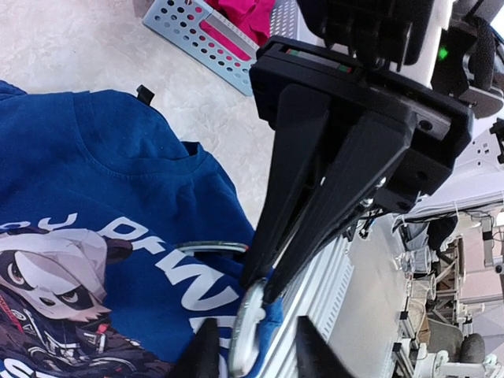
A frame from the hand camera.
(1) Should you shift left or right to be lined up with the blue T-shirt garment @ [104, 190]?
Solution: Left.
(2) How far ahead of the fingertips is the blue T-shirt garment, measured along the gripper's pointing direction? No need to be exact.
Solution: The blue T-shirt garment is 14 cm ahead.
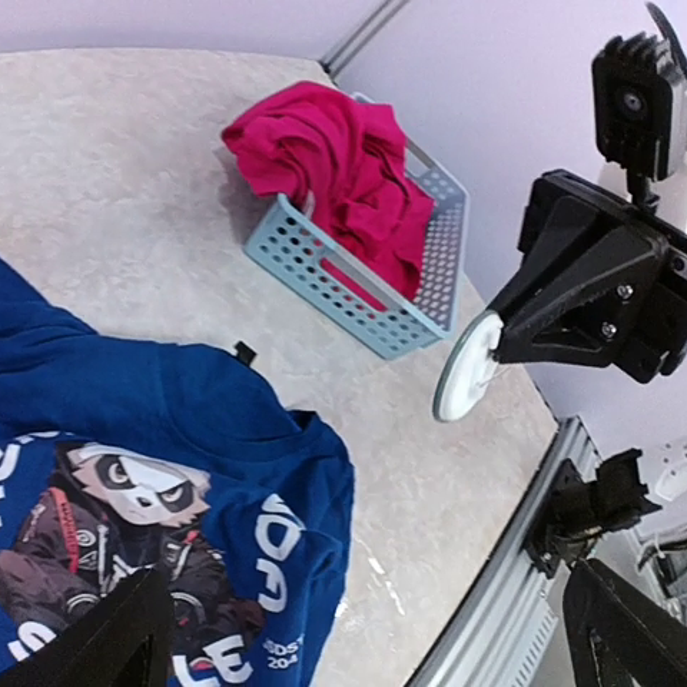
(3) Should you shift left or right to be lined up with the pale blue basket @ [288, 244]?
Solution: Left.
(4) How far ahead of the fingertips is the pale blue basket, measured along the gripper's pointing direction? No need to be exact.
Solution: The pale blue basket is 37 cm ahead.
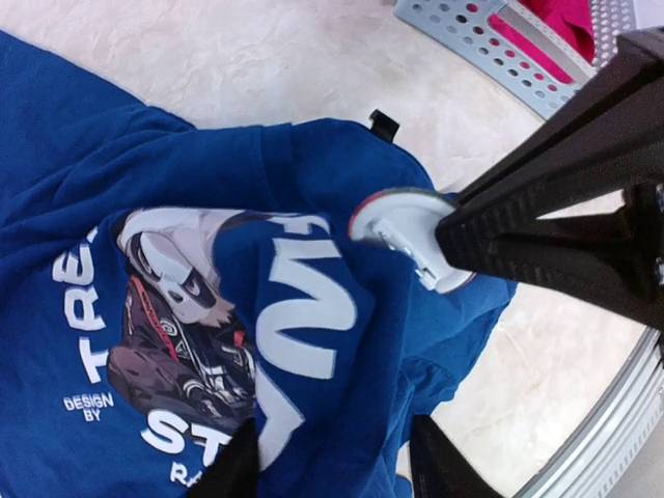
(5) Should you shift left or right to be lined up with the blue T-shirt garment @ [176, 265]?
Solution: Left.
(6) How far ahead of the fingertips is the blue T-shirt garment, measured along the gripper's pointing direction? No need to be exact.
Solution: The blue T-shirt garment is 6 cm ahead.
